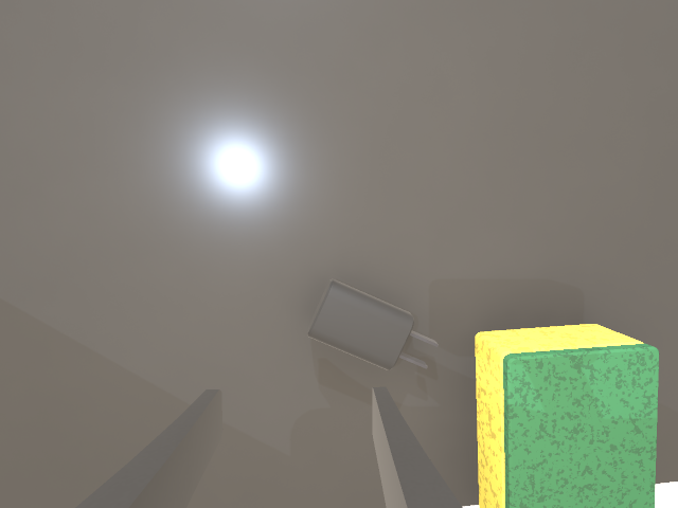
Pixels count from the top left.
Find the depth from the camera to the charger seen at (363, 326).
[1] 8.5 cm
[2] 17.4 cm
[2]
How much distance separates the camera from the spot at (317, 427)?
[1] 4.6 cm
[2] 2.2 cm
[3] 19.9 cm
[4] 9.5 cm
[3]
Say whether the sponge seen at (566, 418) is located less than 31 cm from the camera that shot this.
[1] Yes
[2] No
[1]
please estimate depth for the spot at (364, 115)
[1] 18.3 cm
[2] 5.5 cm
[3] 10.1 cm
[1]
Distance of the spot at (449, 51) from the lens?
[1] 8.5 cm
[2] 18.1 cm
[2]
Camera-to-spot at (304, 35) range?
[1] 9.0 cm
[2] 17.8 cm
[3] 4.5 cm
[2]
